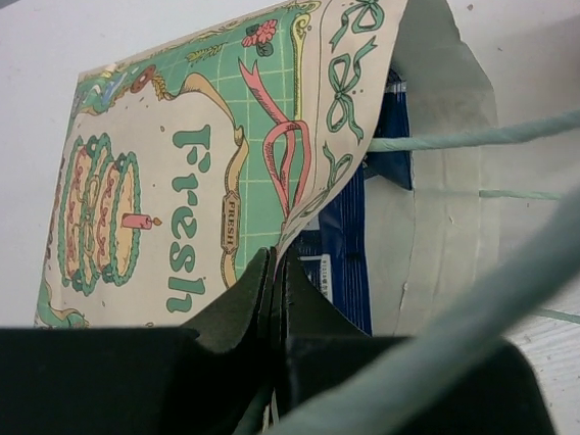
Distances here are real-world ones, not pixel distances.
Give me the direct distance from the spot at [203, 161] to the spot at [60, 52].
Answer: ~36 centimeters
what is distance of the spot at [203, 161] to the camera
Answer: ~17 centimeters
Which is more close to camera, the spot at [478, 196] or the spot at [60, 52]?
Answer: the spot at [478, 196]
